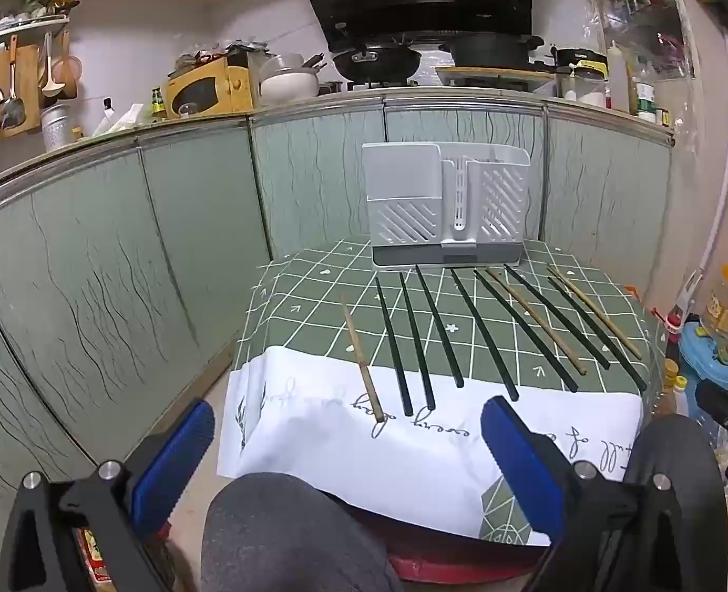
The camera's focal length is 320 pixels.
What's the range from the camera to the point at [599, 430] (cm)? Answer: 20 cm from the camera.
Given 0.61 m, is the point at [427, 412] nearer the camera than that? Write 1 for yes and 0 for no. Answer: 1
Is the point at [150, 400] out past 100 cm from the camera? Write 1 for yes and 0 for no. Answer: 0
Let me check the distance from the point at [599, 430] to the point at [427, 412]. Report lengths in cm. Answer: Around 16 cm, point to point.
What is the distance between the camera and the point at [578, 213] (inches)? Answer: Approximately 29 in.
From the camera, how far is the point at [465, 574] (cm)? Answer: About 23 cm from the camera.
